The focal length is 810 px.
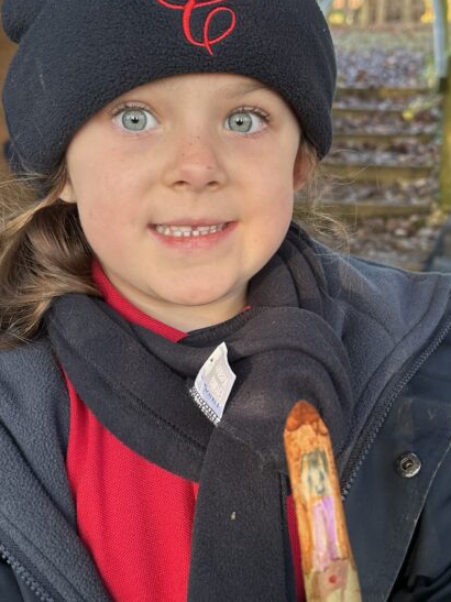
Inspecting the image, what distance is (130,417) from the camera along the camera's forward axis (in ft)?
4.04

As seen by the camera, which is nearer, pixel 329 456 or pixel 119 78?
pixel 329 456

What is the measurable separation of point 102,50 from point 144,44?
0.06 m

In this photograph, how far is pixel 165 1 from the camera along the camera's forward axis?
1203 millimetres

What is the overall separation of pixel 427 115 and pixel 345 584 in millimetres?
9462

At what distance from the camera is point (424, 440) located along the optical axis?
1286 mm

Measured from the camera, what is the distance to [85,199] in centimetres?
127

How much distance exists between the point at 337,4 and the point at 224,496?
23.6 m

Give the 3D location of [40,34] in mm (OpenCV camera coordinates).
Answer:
(-288, -414, 1268)

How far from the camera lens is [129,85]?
120cm

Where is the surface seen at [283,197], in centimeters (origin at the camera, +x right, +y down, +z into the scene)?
(9, -16, 128)

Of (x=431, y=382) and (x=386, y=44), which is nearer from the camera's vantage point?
(x=431, y=382)

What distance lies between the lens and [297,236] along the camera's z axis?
1.51 metres

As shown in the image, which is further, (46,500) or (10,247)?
(10,247)

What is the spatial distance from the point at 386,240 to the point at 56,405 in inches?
227

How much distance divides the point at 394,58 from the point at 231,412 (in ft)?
47.0

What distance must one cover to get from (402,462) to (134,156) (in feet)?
2.07

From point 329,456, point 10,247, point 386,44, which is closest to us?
point 329,456

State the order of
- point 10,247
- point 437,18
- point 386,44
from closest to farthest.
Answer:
point 10,247
point 437,18
point 386,44

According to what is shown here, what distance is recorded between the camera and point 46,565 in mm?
1139

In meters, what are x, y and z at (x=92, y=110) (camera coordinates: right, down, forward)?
(-0.20, -0.29, 1.22)

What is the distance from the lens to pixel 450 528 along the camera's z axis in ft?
4.22

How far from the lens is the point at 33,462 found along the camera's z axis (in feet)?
3.97
